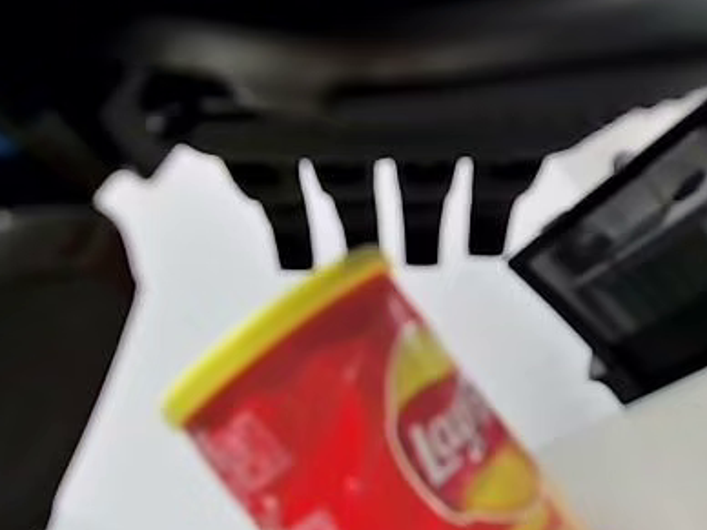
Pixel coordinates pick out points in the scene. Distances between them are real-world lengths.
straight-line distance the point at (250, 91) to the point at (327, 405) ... 8 cm
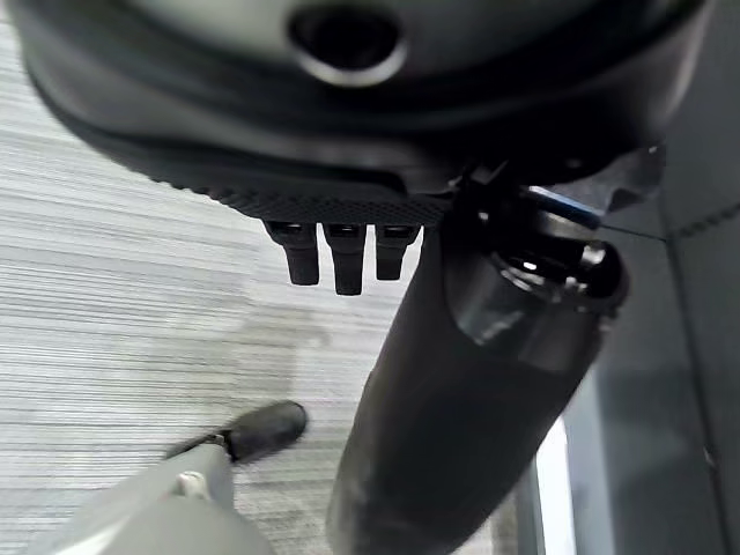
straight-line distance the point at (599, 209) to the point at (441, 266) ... 4 cm
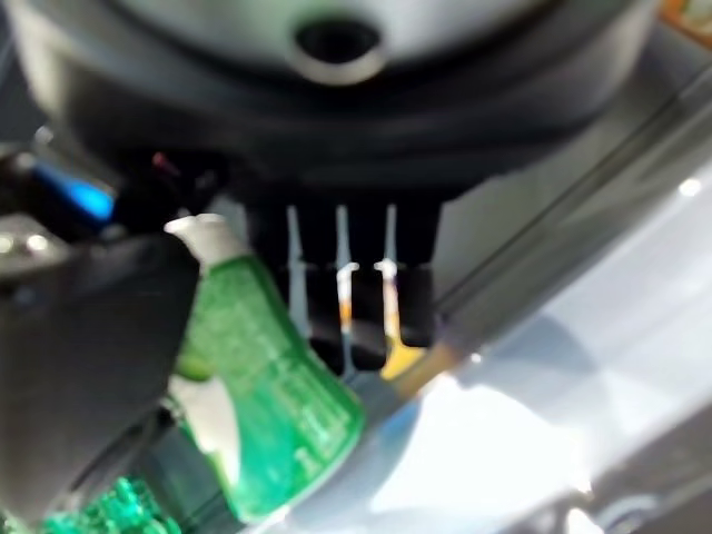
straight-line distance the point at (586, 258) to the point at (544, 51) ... 14 cm
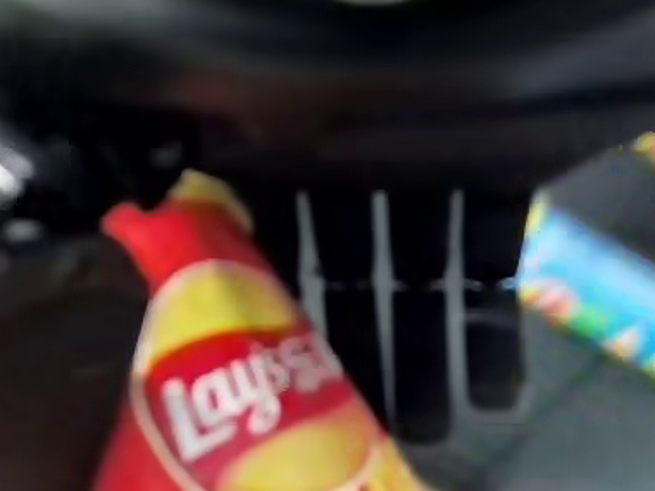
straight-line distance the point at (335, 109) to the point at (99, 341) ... 5 cm
